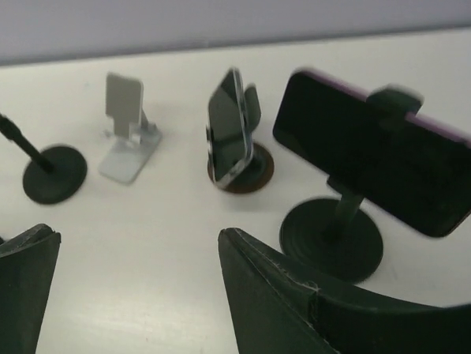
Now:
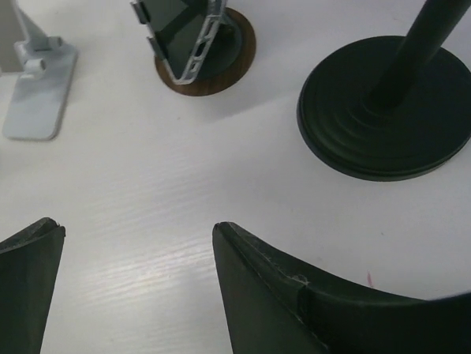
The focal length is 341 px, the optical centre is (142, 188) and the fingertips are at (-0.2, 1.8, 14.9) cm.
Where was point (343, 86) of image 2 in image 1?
[308, 221]
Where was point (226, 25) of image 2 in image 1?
[258, 159]
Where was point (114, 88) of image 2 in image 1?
[177, 168]
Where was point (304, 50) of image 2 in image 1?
[294, 188]
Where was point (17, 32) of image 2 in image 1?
[135, 118]
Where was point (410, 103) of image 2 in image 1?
[341, 245]
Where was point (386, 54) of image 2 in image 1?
[337, 212]
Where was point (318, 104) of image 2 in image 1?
[293, 226]
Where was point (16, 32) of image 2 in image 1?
[134, 117]
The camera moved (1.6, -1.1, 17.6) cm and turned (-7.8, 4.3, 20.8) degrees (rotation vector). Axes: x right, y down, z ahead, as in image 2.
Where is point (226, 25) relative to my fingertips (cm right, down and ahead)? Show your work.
Match in image 1: (258, 159)
Lens distortion: small
Corrected for the turn = (258, 159) rotated by (7.8, -4.3, -20.8) degrees = (207, 78)
Shift in y = 78 - 25 = 53 px
Pixels from centre = 78 - 188 = -110 px
Depth = (focal length * move down - pixels from centre * move ahead) / shift = (341 * (-1.1) - (-110) * 17.6) / 53 = (-375.1 - (-1936)) / 53 = 1560.9 / 53 = 29.5 cm
Right of the camera = (x - centre x) * depth / focal length = (226 - 142) * 29.5 / 341 = 7.3 cm
Down from the camera = (y - centre y) * depth / focal length = (25 - 188) * 29.5 / 341 = -14.1 cm
From the fingertips = (right, down, depth) - fingertips = (7.3, -14.1, 29.5) - (-0.2, 1.8, 14.9) = (7.5, -15.9, 14.6) cm
Between the fingers? no
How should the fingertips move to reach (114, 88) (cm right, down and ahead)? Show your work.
Match in image 1: (177, 168)
Lens distortion: small
Corrected for the turn = (177, 168) rotated by (7.8, -4.3, -20.8) degrees = (134, 115)
Shift in y = 115 - 88 = 27 px
Pixels from centre = 115 - 188 = -73 px
Depth = (focal length * move down - pixels from centre * move ahead) / shift = (341 * (-1.1) - (-73) * 17.6) / 27 = (-375.1 - (-1284.8)) / 27 = 909.7 / 27 = 33.7 cm
Right of the camera = (x - centre x) * depth / focal length = (114 - 142) * 33.7 / 341 = -2.8 cm
Down from the camera = (y - centre y) * depth / focal length = (88 - 188) * 33.7 / 341 = -9.9 cm
From the fingertips = (right, down, depth) - fingertips = (-2.8, -9.9, 33.7) - (-0.2, 1.8, 14.9) = (-2.6, -11.7, 18.8) cm
Between the fingers? no
